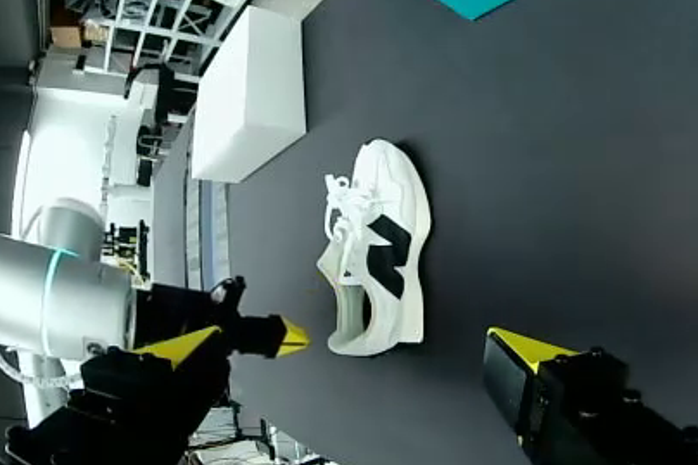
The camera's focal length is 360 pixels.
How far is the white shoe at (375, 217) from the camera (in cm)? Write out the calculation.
Actual span ≈ 28.1 cm
Opposite edges: (365, 354), (381, 140)
Span in the image = √((381 - 365)² + (354 - 140)²) = 215 px
Depth = focal length · actual span / span in the image = 360 · 28.1 / 215 = 47.1 cm
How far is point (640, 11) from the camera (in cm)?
25.3
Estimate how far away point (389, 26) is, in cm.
55.7
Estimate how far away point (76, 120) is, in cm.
369.8
